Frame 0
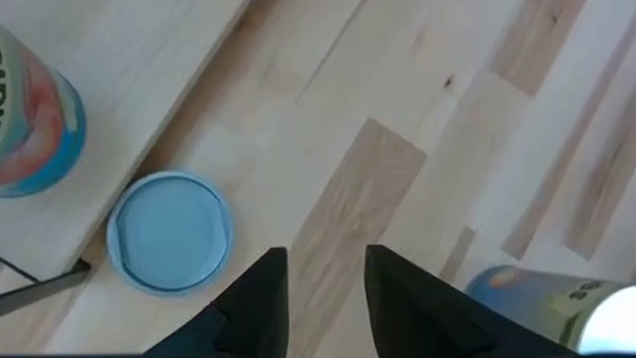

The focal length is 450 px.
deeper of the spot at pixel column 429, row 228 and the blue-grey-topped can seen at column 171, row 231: the spot at pixel column 429, row 228
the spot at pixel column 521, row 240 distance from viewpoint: 11.9 inches
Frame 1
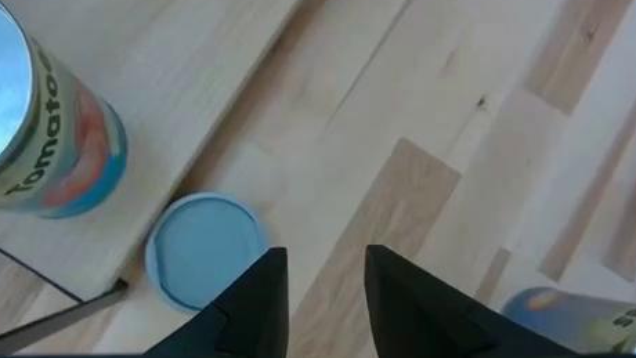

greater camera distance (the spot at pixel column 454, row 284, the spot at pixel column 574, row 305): the spot at pixel column 454, row 284
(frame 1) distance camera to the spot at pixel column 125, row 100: 8.8 inches
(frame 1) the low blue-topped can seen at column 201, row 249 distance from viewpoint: 9.4 inches
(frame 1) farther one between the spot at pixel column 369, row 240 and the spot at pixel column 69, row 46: the spot at pixel column 369, row 240
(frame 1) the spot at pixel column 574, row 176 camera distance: 12.1 inches
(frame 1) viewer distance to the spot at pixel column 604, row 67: 12.7 inches
